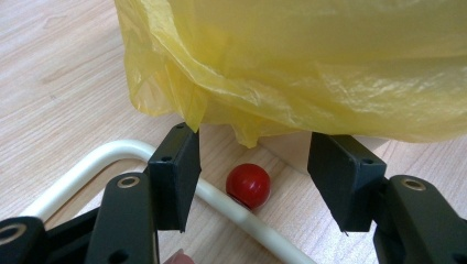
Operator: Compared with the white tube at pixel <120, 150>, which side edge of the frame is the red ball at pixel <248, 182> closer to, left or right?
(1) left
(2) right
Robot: 2
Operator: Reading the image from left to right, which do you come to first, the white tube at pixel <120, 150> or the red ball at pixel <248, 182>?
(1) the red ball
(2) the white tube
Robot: 2
